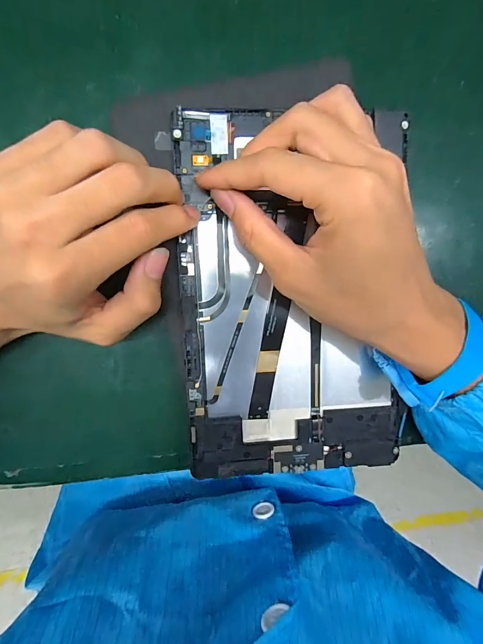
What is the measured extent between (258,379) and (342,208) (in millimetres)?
126

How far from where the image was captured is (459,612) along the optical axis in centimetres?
22.5

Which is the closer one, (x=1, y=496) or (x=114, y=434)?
(x=114, y=434)

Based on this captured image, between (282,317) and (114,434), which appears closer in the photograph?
(282,317)

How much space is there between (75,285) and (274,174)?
10.9 centimetres

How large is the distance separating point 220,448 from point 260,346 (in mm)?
76

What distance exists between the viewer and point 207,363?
0.765 ft

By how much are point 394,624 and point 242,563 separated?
0.108 metres

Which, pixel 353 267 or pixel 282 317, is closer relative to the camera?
pixel 353 267

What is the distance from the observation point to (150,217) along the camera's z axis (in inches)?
6.95

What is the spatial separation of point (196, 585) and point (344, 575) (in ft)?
0.349

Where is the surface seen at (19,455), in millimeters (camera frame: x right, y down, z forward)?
(-164, 99, 256)

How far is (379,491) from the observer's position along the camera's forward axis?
1.133 m

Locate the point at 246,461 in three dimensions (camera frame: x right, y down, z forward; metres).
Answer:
(0.003, 0.098, 0.242)

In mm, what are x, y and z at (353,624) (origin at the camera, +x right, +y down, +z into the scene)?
(72, 193, 221)

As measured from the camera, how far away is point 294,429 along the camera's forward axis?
0.798 feet

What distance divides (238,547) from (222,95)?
33.3 centimetres

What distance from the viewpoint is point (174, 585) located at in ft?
0.810

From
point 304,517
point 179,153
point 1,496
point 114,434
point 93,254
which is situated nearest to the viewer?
point 93,254

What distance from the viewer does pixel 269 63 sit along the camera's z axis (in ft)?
0.760

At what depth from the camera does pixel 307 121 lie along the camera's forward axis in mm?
172

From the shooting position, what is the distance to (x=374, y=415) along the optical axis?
24.6 centimetres

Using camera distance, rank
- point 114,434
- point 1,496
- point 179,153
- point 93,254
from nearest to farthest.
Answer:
point 93,254 → point 179,153 → point 114,434 → point 1,496
